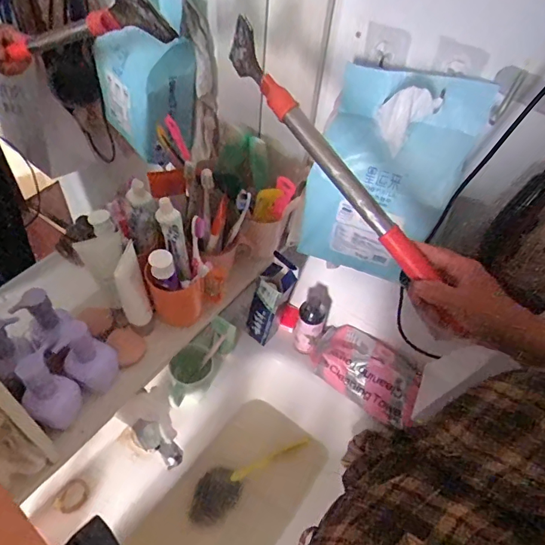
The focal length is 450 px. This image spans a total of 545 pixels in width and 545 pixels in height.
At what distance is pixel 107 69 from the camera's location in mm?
778

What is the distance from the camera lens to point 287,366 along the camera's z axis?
991 mm

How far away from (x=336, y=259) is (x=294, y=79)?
0.265m

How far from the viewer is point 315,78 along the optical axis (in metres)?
0.613

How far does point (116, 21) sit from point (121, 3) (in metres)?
0.030

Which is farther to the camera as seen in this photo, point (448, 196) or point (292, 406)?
point (292, 406)

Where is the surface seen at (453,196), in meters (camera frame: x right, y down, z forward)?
(0.227, -0.095, 0.563)

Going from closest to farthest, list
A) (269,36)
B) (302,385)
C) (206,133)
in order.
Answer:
1. (269,36)
2. (206,133)
3. (302,385)

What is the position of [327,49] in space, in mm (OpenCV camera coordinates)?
(70, -285, 576)

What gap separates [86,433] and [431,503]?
0.495 m

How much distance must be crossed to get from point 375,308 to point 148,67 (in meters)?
0.603

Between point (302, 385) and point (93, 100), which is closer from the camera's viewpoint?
point (93, 100)

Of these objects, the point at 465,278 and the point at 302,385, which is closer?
the point at 465,278

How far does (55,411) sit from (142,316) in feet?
0.542

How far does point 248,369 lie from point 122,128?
554 mm

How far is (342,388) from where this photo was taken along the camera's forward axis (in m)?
0.911

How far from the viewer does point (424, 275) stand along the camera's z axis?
45.1 cm

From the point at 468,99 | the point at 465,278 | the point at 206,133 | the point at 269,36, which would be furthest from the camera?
the point at 206,133

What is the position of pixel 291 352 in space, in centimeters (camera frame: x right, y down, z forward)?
(4.3, 17.6, 99.1)

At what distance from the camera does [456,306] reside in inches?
17.50

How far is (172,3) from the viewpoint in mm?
682

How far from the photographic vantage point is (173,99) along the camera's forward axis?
747mm

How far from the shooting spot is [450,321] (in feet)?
1.482
